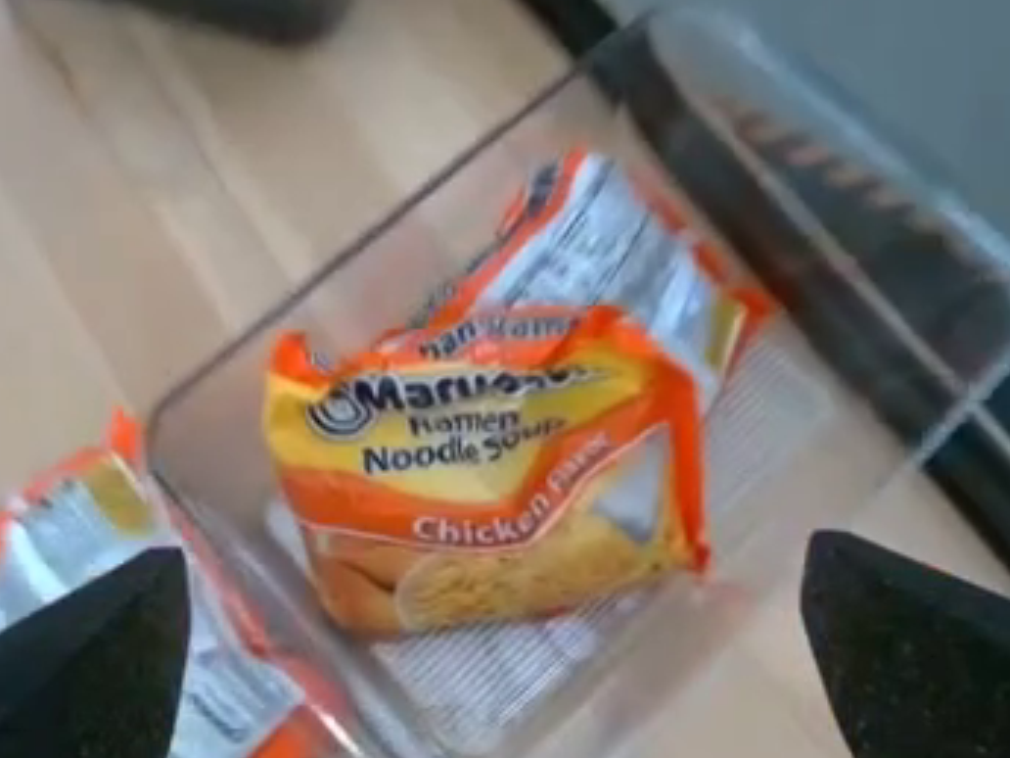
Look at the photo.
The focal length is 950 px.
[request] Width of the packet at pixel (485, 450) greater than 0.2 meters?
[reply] no
